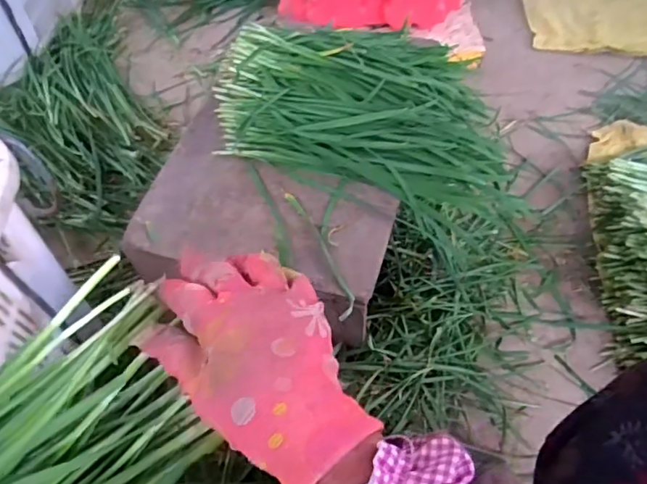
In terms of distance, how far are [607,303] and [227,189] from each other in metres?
0.555

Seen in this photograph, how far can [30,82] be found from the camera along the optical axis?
92.4 centimetres

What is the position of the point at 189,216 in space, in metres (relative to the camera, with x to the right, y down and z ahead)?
(-0.156, -0.030, 0.603)

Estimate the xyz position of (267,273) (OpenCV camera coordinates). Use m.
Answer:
(-0.035, 0.020, 0.321)

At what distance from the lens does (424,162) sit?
0.607 metres

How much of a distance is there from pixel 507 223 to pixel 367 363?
0.345 m

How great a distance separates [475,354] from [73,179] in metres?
0.674

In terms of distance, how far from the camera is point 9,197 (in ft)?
1.461

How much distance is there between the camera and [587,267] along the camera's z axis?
2.585ft

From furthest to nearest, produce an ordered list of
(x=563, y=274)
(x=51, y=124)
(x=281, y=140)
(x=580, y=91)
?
1. (x=580, y=91)
2. (x=51, y=124)
3. (x=563, y=274)
4. (x=281, y=140)

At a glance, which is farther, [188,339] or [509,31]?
[509,31]

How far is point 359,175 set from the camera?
60.2 cm

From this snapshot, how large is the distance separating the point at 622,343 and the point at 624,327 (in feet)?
0.071

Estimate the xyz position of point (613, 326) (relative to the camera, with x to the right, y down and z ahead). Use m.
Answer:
(0.409, 0.119, 0.728)

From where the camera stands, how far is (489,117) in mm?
663

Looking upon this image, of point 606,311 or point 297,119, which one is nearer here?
point 297,119

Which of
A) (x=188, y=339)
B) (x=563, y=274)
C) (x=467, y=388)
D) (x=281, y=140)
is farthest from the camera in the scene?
(x=563, y=274)

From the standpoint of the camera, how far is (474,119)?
65.9cm

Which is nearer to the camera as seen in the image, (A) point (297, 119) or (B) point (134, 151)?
(A) point (297, 119)

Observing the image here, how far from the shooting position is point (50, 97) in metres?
0.909

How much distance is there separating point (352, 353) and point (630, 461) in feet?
1.166

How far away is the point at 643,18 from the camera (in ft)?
3.544

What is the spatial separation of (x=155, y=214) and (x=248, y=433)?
0.396 m
